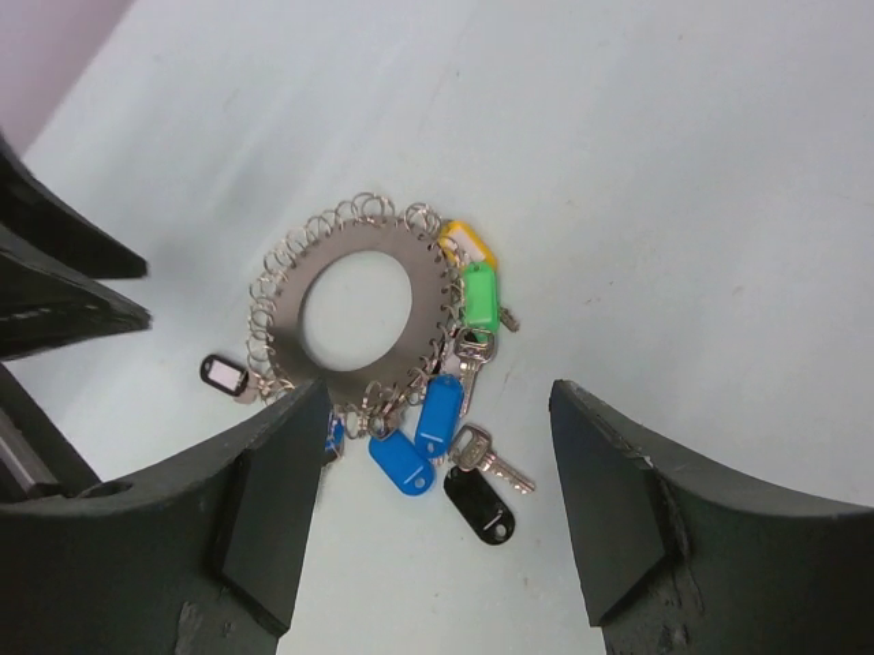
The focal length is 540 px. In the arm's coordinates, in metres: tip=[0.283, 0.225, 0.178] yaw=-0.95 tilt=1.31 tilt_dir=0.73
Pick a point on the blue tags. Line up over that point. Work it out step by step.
Blue tags: pixel (437, 418)
Spot straight below the gripper: (553, 470)
Gap right in the picture ≈ -0.062 m
Gap up in the picture ≈ 0.031 m
Picture right, in the arm's axes = (cos(yaw), sin(yaw)) = (cos(-0.95), sin(-0.95)) = (0.582, -0.813)
Picture up, in the arm's axes = (-sin(yaw), cos(yaw)) = (0.813, 0.582)
Move = gap right × picture right + gap up × picture up = -0.062 × (0.582, -0.813) + 0.031 × (0.813, 0.582) = (-0.011, 0.068) m
Target = tip + move = (0.283, 0.225) + (-0.011, 0.068) = (0.272, 0.293) m
Length of the move = √((-0.011)² + 0.068²) = 0.069 m
Already lined up (within 0.02 m)? 0.069 ≥ 0.02, so no
